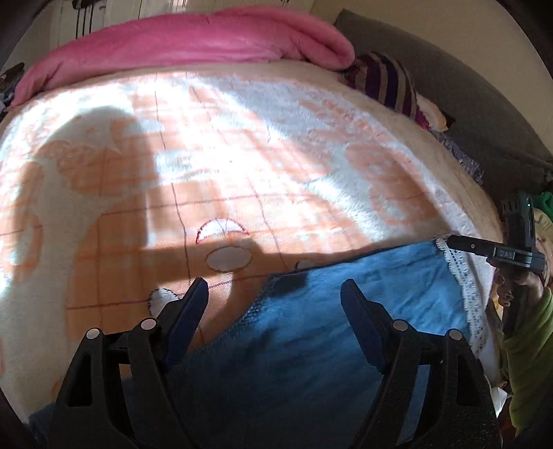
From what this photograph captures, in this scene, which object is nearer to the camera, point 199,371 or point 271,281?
point 199,371

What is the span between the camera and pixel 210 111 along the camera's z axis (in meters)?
0.285

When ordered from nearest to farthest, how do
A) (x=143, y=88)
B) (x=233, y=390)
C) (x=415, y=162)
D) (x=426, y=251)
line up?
(x=233, y=390) < (x=426, y=251) < (x=143, y=88) < (x=415, y=162)

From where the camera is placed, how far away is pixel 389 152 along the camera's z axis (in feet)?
1.224

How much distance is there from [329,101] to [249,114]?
274 millimetres

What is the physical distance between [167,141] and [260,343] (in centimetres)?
23.9

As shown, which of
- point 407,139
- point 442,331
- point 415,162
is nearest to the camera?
point 442,331

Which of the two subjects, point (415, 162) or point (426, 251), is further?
point (415, 162)

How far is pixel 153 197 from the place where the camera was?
173 millimetres

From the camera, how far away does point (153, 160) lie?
19.8 centimetres

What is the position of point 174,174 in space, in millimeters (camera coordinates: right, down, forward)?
(-103, -54, 195)

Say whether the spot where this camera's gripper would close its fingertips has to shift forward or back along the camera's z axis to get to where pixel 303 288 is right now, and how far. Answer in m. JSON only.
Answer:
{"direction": "forward", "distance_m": 0.021}

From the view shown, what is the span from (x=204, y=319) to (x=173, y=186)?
12.8 centimetres

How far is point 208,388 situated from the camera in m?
0.095

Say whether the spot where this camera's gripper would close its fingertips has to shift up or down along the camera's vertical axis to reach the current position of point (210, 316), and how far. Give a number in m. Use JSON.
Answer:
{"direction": "down", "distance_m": 0.027}

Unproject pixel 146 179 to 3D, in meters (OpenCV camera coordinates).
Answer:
(-0.129, -0.049, 0.181)

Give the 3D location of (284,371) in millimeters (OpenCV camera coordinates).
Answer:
(6, 93, 114)

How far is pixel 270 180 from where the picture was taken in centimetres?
22.6

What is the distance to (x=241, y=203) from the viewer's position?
0.198 meters

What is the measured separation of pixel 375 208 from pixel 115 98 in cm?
48.1

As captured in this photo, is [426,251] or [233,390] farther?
[426,251]

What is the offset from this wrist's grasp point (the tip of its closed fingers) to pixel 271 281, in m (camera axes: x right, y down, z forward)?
(-0.002, 0.003, 0.016)

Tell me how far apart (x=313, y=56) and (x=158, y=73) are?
2.870 feet

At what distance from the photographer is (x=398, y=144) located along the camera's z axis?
39.7 cm

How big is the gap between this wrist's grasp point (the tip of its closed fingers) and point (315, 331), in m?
0.048

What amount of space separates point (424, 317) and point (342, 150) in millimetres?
269

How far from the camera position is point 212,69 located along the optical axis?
17.51 inches
